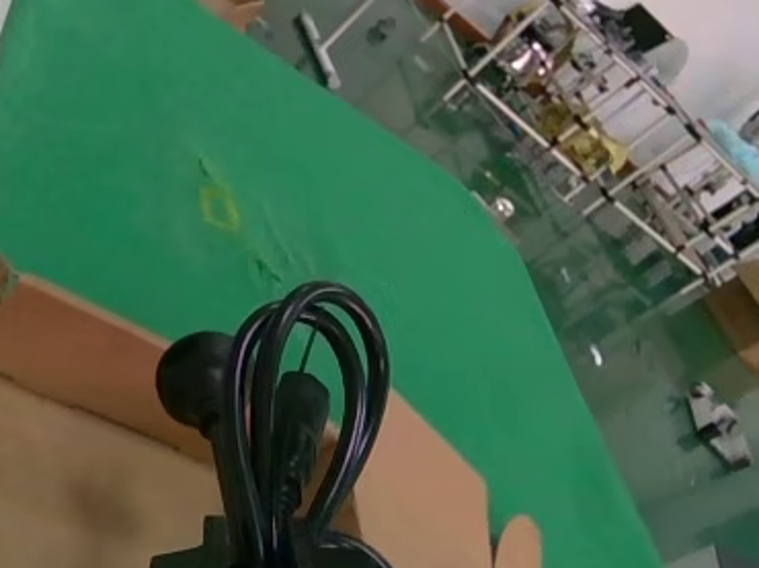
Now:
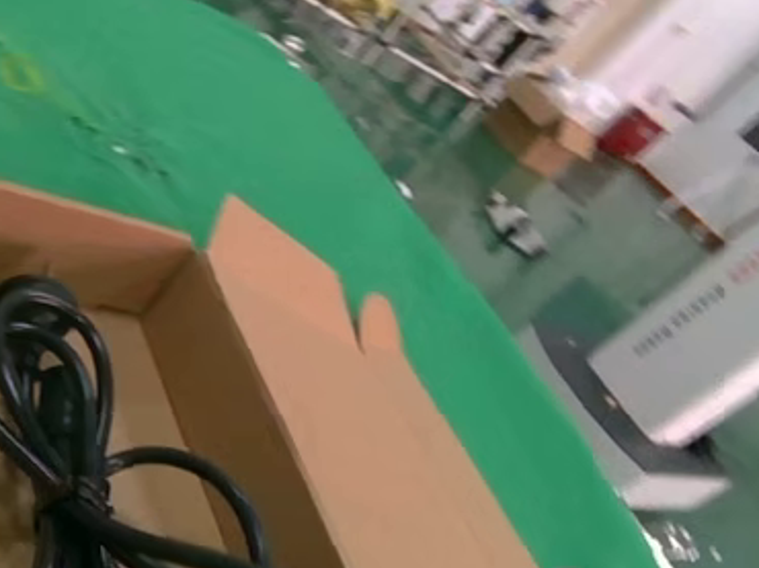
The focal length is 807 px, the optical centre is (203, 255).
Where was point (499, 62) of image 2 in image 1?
[737, 242]
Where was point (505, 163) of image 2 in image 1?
[722, 352]
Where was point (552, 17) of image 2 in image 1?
out of view
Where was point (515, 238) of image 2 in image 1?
[715, 439]
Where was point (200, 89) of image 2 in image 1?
[392, 245]
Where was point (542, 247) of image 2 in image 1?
[746, 456]
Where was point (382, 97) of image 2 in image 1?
[594, 249]
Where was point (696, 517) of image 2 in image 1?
out of view
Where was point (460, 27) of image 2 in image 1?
[700, 196]
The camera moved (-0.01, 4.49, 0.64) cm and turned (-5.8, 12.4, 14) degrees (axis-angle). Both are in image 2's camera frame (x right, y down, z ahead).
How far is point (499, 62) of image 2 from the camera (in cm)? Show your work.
In image 1: (737, 242)
Lens distortion: small
Without the rotation = (737, 242) rotated by (5.8, -12.4, -14) degrees = (495, 69)
Disparity in y = 69 - 62 = 7 px, too small to triangulate
Depth by eye ≈ 539.2 cm
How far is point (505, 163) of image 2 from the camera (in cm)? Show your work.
In image 1: (722, 352)
Lens distortion: small
Without the rotation = (722, 352) rotated by (5.8, -12.4, -14) degrees = (501, 170)
Disparity in y = 170 - 163 = 7 px, too small to triangulate
Depth by eye ≈ 488.7 cm
